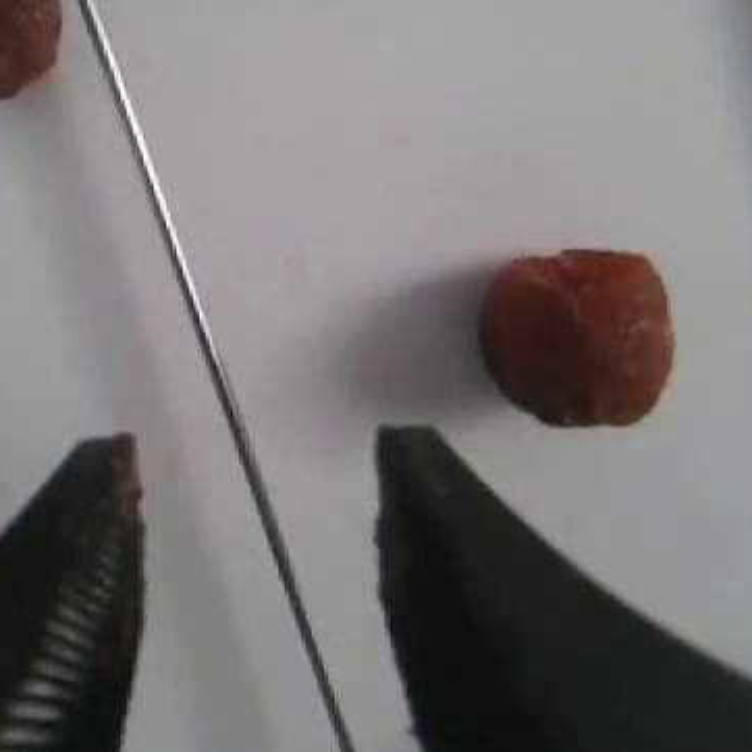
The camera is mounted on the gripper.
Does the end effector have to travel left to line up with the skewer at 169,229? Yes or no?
Yes
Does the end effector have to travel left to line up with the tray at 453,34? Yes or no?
No
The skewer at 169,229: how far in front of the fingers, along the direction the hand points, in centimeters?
Estimated 5.1 centimeters.
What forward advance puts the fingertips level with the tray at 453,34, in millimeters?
It's 62 millimeters.
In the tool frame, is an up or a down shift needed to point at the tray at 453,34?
It's up in the gripper's frame.
